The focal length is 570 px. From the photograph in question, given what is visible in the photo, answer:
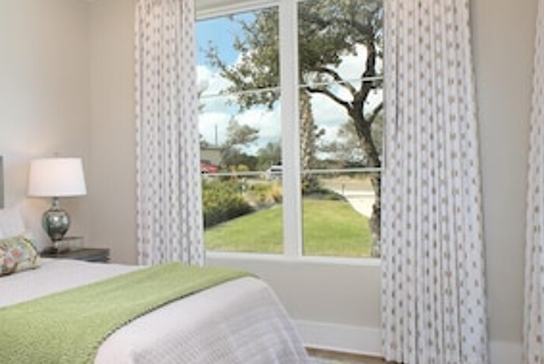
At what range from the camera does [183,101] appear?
460 cm

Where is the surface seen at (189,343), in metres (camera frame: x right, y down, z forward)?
(-0.32, 0.60, 2.10)

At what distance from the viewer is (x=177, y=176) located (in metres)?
4.62

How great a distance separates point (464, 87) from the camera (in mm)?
3976

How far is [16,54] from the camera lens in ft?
13.5

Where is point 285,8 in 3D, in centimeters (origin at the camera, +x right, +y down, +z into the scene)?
(7, -133, 453)

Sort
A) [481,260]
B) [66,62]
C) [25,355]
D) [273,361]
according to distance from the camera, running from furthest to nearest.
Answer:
[66,62]
[481,260]
[273,361]
[25,355]

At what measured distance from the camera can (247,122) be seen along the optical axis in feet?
15.4

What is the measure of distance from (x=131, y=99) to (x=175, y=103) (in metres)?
0.51

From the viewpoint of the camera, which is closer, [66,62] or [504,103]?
[504,103]

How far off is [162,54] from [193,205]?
1.28 meters

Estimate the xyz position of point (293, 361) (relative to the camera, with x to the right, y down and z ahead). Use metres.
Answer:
(0.09, 0.92, 3.00)

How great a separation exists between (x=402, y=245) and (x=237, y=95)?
5.65 feet

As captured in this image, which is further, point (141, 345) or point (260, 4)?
point (260, 4)

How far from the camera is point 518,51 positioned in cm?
397

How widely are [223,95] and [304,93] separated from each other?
68 centimetres

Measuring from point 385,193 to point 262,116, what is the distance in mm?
1151

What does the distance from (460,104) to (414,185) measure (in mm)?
579

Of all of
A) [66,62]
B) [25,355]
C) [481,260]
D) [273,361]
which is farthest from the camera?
[66,62]

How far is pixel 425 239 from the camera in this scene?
13.3 feet

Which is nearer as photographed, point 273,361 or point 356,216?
point 273,361

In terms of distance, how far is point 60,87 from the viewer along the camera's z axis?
4616 mm

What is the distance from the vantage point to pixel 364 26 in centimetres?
440
